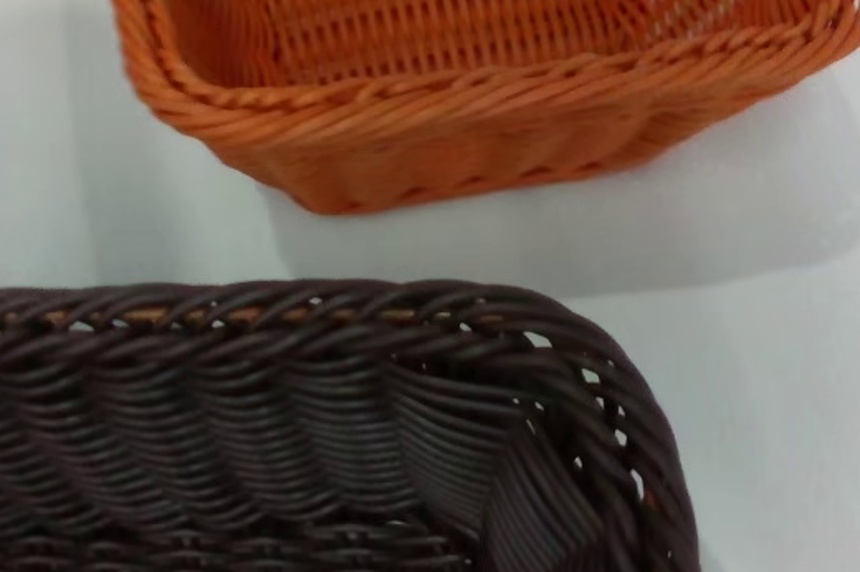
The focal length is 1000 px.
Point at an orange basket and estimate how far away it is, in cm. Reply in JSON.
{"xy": [475, 138], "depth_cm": 27.7}
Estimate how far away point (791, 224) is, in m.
0.334
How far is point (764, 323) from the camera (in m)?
0.318
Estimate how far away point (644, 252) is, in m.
0.330
